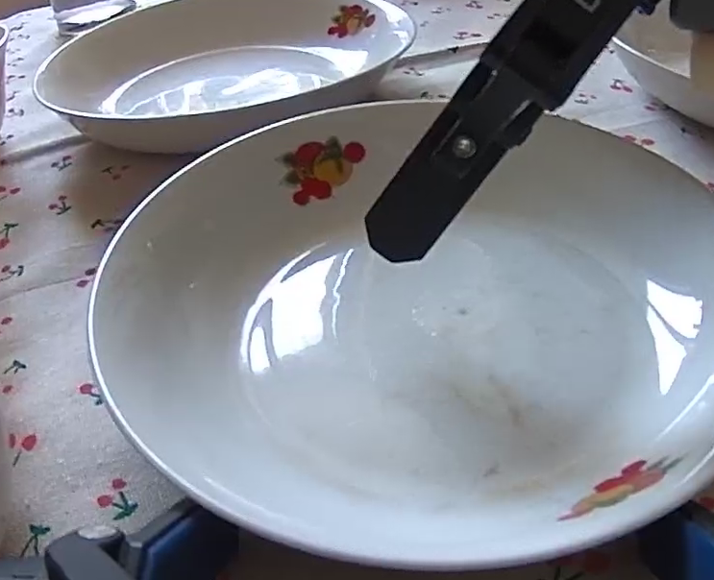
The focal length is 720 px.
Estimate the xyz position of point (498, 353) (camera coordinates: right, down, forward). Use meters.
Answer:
(0.037, 0.017, 0.183)

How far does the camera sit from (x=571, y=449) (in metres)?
0.16

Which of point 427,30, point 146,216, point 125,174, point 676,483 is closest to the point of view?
point 676,483

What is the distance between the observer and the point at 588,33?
12.8 centimetres

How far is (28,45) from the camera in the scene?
17.71 inches

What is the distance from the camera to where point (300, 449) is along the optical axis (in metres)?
0.16

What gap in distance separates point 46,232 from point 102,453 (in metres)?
0.12

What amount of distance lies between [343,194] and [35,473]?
0.13m

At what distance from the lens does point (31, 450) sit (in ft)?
0.59

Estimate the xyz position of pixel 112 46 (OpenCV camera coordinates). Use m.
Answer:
(-0.134, -0.131, 0.356)

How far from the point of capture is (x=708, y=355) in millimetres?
164

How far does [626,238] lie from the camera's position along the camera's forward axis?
204 millimetres

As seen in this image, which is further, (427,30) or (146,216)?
(427,30)

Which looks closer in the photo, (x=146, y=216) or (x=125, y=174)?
(x=146, y=216)

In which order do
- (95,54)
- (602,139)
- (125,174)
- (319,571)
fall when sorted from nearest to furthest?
(319,571) < (602,139) < (125,174) < (95,54)

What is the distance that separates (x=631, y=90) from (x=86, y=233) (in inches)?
10.60

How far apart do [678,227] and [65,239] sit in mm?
214

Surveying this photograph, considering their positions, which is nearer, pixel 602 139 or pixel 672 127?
pixel 602 139

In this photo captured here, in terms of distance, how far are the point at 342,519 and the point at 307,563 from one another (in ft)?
0.06

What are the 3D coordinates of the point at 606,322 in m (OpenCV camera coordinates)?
(0.068, 0.009, 0.187)

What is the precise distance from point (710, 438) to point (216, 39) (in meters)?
0.34

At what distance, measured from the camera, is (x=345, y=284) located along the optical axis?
0.21 meters

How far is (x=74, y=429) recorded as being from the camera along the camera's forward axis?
7.25 inches
